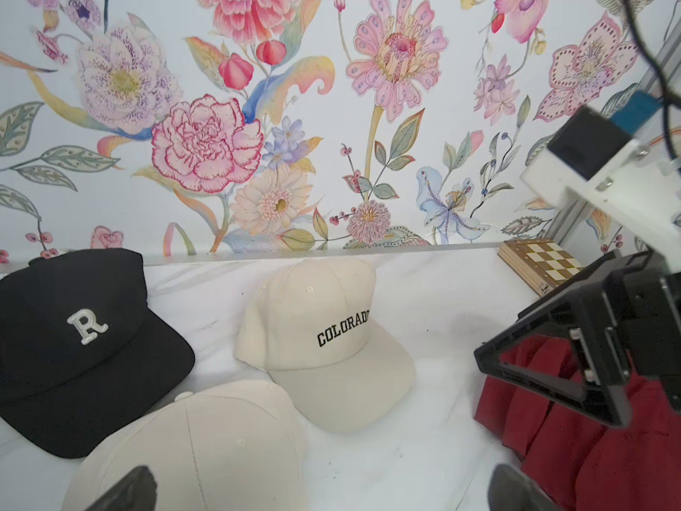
> If this photo were flipped left-to-right, would the maroon cap seen at column 652, row 485 be to the left or right of the back black cap seen at column 68, row 357?
(a) left
(b) right
a
> Going from the bottom of the image toward the top, which do you get to later: the maroon cap seen at column 652, row 485 or the back black cap seen at column 68, row 357?
(a) the maroon cap
(b) the back black cap
b
> Relative to the gripper in the camera image, which side does the maroon cap seen at column 652, row 485 occupy, right or left?
(a) left
(b) right
b
> Rotating the picture 90 degrees counterclockwise, which would sit farther left, the maroon cap seen at column 652, row 485 or the back black cap seen at column 68, row 357?
(a) the back black cap
(b) the maroon cap
a
> If a scanner bar swept this photo starting at its right side, which would it pass over later, the cream fabric cap seen at column 309, row 336 or the back black cap seen at column 68, row 357?
(a) the cream fabric cap
(b) the back black cap
b
